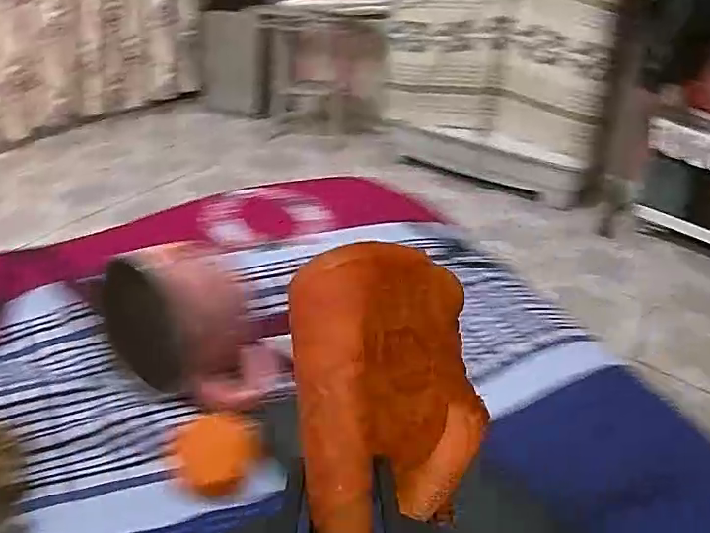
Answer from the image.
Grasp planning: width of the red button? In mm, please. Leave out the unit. Not found
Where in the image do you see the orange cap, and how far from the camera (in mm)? 216,455, 270 millimeters
